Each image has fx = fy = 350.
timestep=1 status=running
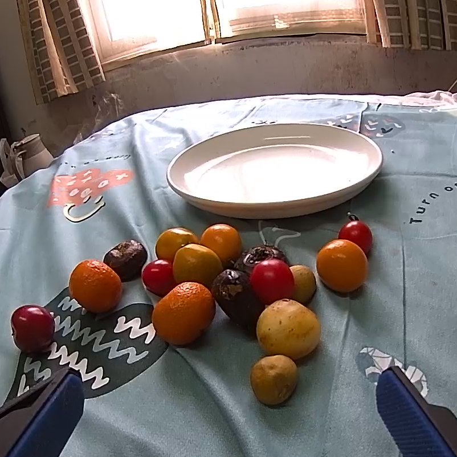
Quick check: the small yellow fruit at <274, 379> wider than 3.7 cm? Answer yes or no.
No.
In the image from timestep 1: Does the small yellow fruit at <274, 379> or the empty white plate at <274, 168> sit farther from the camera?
The empty white plate.
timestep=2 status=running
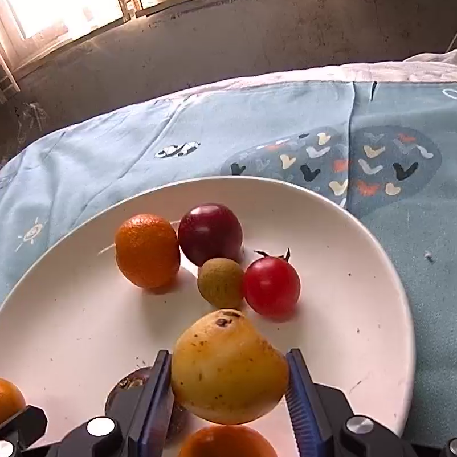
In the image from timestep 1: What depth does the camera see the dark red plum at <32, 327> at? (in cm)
24.6 cm.
